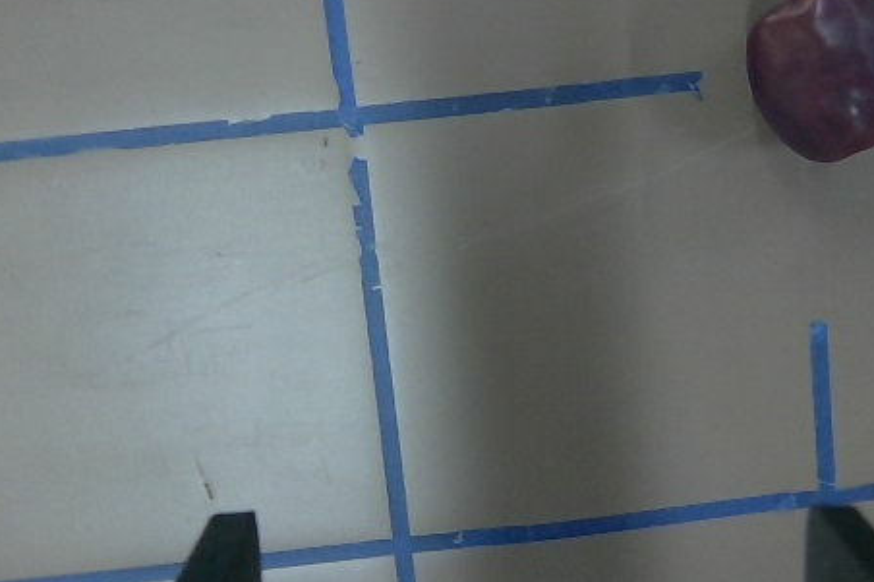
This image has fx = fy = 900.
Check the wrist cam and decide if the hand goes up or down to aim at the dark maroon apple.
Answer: Up
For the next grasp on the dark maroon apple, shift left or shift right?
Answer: Right
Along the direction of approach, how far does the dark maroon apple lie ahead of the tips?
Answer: 26.7cm
